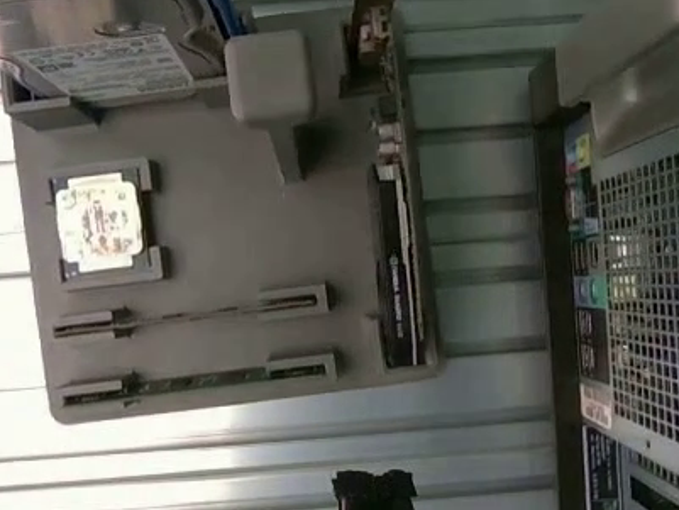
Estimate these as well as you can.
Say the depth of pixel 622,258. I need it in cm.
29.6 cm.
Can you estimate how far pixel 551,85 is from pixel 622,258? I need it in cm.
9.4 cm.
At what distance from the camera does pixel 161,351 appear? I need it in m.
0.359 m.
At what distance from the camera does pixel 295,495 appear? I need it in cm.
36.5 cm.
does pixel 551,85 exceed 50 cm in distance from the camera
Nope.
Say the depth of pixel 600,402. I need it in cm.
32.9 cm.
